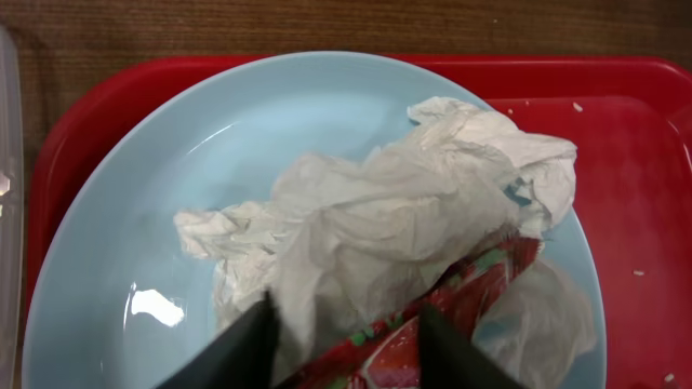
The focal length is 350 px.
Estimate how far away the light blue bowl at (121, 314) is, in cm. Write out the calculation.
Real span ~ 14.2 cm
Edges: (23, 359), (383, 58)
Apparent span = sqrt((383 - 23)**2 + (359 - 58)**2) = 469 px
Depth = focal length * real span / apparent span = 350 * 14.2 / 469 = 10.6 cm
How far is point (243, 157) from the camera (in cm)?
12.5
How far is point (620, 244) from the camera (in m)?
0.16
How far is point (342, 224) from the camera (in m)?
0.10
